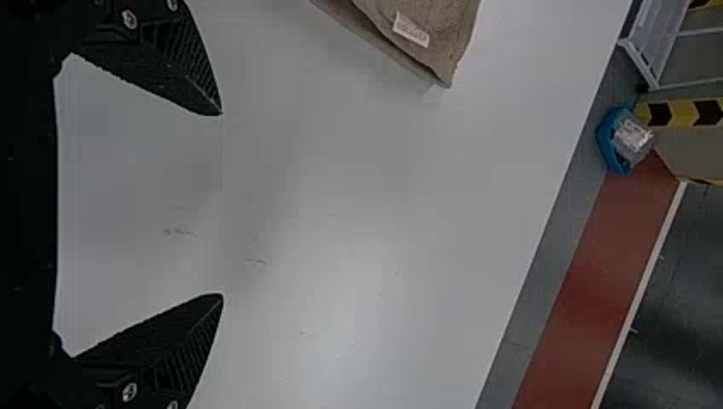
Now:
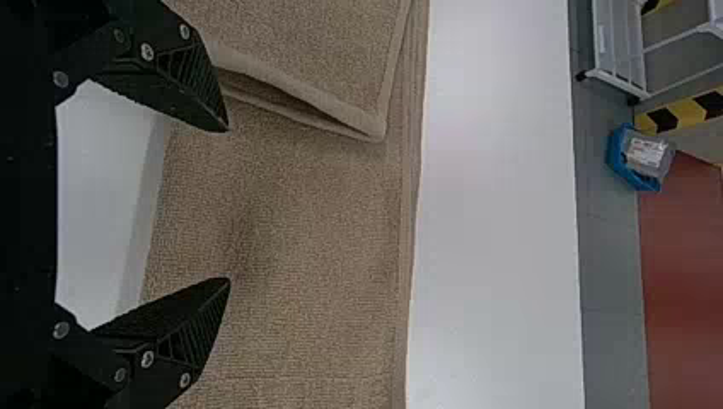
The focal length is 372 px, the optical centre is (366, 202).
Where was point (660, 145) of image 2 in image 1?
[647, 133]
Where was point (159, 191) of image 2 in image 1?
out of view
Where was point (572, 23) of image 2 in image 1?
out of view
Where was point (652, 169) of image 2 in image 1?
[630, 152]
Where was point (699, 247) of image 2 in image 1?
[632, 240]
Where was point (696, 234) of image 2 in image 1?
[635, 228]
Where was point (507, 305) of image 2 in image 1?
[553, 39]
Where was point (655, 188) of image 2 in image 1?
[624, 171]
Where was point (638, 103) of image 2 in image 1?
[645, 92]
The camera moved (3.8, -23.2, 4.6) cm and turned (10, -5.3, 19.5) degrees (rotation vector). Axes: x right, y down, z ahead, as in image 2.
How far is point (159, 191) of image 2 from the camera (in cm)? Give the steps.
In image 1: out of view, so can't triangulate
Depth by eye: about 20.5 cm
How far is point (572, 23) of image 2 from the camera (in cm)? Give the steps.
In image 1: out of view, so can't triangulate
Depth by eye: about 178.3 cm
